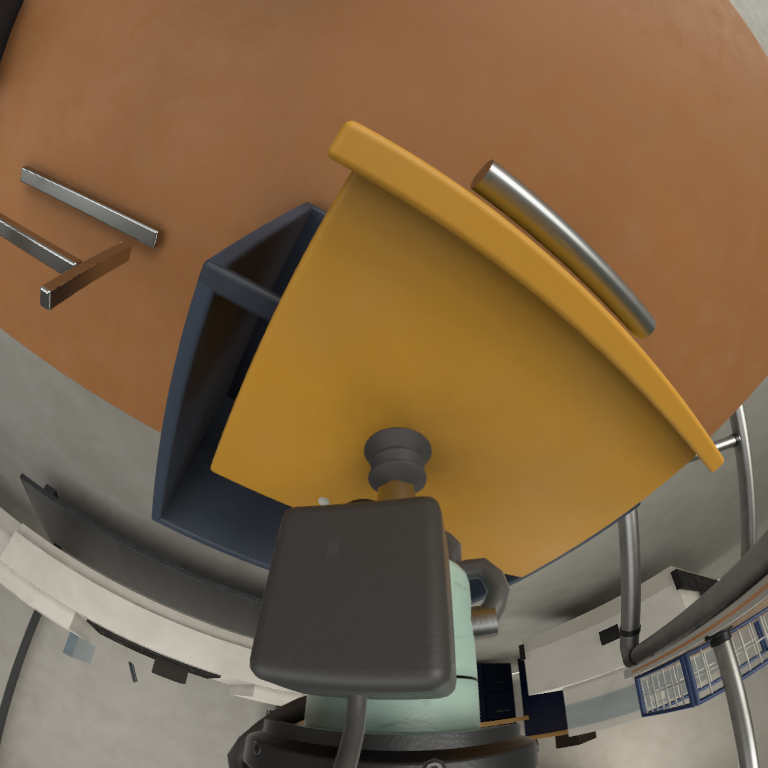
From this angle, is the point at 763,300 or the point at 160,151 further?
the point at 763,300

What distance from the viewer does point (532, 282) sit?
3.12 inches

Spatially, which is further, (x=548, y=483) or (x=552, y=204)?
(x=552, y=204)

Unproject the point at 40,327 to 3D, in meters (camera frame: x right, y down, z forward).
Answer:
(-0.405, -0.067, 0.283)

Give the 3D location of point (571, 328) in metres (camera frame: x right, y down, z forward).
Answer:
(0.057, -0.017, 0.098)

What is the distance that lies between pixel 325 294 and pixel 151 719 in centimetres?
606.1

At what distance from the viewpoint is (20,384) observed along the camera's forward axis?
1.315 metres

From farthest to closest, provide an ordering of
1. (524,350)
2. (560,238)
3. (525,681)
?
(525,681)
(560,238)
(524,350)

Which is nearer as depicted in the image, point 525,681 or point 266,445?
point 266,445

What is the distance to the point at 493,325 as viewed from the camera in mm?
100

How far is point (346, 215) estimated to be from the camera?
0.273 feet

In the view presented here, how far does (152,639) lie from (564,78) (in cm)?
281.4

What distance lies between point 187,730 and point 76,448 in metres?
4.605

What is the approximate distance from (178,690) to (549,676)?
4.776 meters

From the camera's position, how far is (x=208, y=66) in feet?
0.525

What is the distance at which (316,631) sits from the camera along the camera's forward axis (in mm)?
45

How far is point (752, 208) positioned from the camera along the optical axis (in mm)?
180

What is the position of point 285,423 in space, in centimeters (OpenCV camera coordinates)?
(-3.5, 1.4, 12.5)

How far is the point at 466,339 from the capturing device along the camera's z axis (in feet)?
0.337

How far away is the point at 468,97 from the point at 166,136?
21.7cm

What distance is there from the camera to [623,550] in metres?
0.641

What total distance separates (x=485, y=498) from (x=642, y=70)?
31.5 centimetres

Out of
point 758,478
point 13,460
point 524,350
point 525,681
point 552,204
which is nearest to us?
point 524,350
